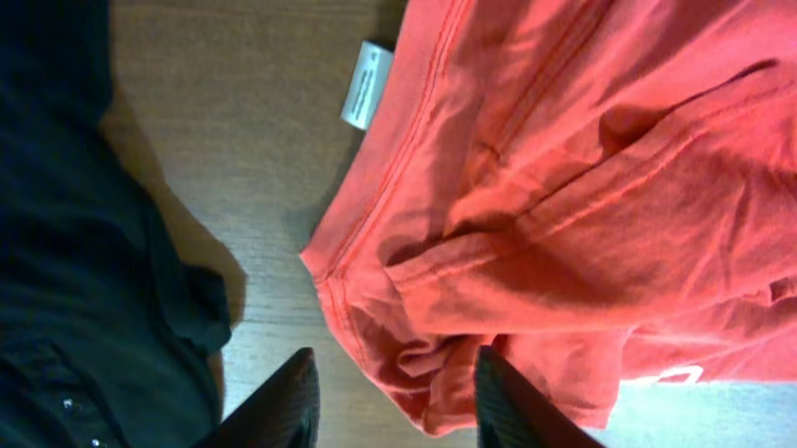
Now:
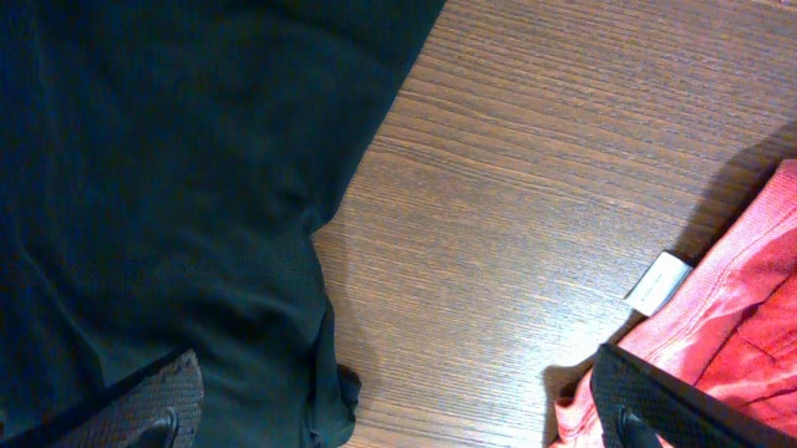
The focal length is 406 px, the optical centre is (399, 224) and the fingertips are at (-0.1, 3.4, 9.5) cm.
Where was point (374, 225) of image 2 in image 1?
[163, 102]
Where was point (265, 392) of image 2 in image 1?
[112, 306]
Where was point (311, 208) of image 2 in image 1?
[60, 95]
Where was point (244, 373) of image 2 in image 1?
[85, 293]
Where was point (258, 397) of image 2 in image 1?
[105, 312]
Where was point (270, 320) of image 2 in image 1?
[89, 231]
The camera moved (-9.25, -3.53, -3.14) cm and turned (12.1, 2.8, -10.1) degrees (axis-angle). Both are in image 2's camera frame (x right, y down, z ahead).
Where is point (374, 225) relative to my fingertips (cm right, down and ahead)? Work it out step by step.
In image 1: (163, 102)
Lens distortion: small
With the camera's turn undone = (163, 102) rotated by (-12.1, -2.8, 10.1) degrees = (166, 149)
Disparity in x = 166 - 374 = -208 px
Pixels from centre = 166 - 399 = -233 px
Depth = (focal length * move right - pixels from centre * move ahead) / disparity = (406 * (-9.25) - (-233) * (-3.14)) / (-208) = (-3755.5 - 731.62) / (-208) = -4487.12 / (-208) = 21.6 cm
Right of the camera = (x - centre x) * depth / focal length = (374 - 399) * 21.6 / 406 = -1.3 cm
Down from the camera = (y - centre y) * depth / focal length = (225 - 224) * 21.6 / 406 = 0.1 cm
Offset = (right, down, depth) - fingertips = (-1.3, 0.1, 21.6) - (-0.1, 3.4, 9.5) = (-1.2, -3.3, 12.1) cm
If I closed now, would that point be between the fingertips? no
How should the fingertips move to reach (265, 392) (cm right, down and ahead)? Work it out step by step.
In image 1: (112, 306)
Lens distortion: small
With the camera's turn undone = (112, 306) rotated by (-12.1, -2.8, 10.1) degrees = (45, 345)
Disparity in x = 45 - 265 = -220 px
Pixels from centre = 45 - 399 = -354 px
Depth = (focal length * move right - pixels from centre * move ahead) / disparity = (406 * (-9.25) - (-354) * (-3.14)) / (-220) = (-3755.5 - 1111.56) / (-220) = -4867.06 / (-220) = 22.1 cm
Right of the camera = (x - centre x) * depth / focal length = (265 - 399) * 22.1 / 406 = -7.3 cm
Down from the camera = (y - centre y) * depth / focal length = (392 - 224) * 22.1 / 406 = 9.1 cm
Offset = (right, down, depth) - fingertips = (-7.3, 9.1, 22.1) - (-0.1, 3.4, 9.5) = (-7.2, 5.7, 12.6) cm
If I closed now, would that point be between the fingertips? no
